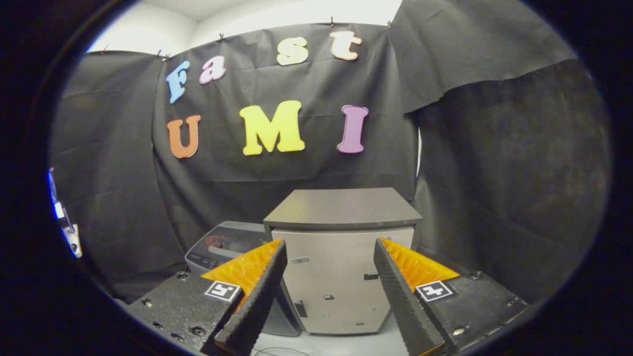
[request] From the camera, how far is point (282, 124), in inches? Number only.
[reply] 39.3
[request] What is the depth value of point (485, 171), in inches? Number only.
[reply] 18.1
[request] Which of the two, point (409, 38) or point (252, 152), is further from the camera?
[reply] point (252, 152)
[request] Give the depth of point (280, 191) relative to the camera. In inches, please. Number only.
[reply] 42.5
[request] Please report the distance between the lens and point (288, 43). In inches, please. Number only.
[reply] 35.0
